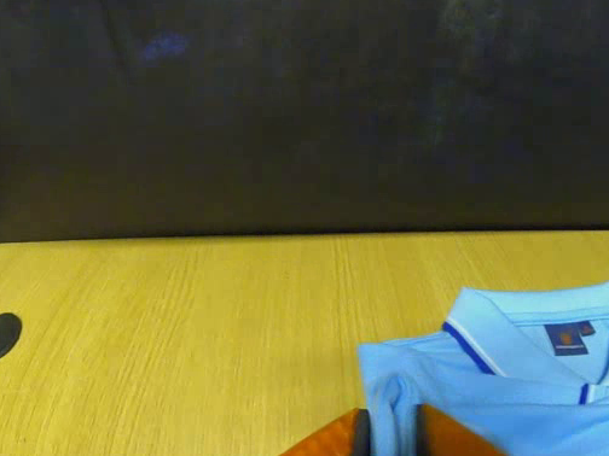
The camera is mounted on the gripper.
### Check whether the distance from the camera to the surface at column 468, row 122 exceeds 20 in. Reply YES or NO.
NO.

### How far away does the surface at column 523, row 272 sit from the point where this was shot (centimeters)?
Depth: 26.2 cm.

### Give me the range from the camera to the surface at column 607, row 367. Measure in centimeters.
16.5 cm from the camera.

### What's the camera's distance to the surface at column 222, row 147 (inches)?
10.7 in or so.

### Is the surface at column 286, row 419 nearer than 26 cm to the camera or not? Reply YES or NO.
YES.

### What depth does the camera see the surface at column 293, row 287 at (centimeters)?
26.2 cm or so.

